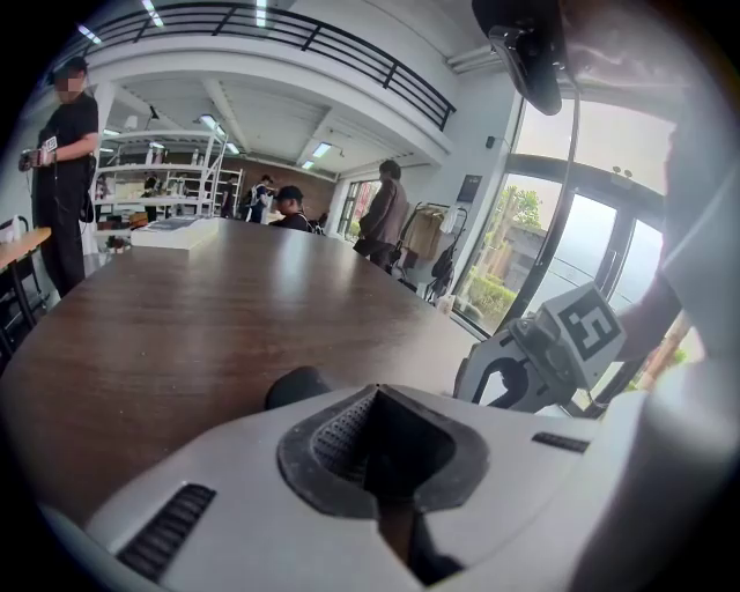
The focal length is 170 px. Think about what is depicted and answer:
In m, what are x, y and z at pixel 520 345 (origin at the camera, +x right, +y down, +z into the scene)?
(0.146, 0.048, 0.141)

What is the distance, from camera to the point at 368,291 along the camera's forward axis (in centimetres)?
42.4

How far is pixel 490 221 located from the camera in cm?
215.9

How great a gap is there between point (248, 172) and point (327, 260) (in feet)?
22.364

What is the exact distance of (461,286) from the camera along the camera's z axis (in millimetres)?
2659

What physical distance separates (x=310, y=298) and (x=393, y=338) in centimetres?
16.1

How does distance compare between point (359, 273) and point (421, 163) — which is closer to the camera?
point (359, 273)

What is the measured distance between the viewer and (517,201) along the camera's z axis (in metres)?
1.880

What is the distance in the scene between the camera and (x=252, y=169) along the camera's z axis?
4.286m

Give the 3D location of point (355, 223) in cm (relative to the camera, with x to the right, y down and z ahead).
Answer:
(-60.8, -234.1, 522.3)

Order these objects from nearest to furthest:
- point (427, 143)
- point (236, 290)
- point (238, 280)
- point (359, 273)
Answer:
point (236, 290)
point (238, 280)
point (359, 273)
point (427, 143)

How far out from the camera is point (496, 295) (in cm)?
223.7

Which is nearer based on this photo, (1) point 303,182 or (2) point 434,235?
(2) point 434,235

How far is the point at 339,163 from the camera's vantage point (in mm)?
4481

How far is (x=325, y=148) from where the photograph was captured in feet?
9.988

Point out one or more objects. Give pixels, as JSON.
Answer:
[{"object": "case", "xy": [298, 386]}]

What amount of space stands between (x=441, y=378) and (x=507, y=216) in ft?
9.445

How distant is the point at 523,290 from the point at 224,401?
2.776m
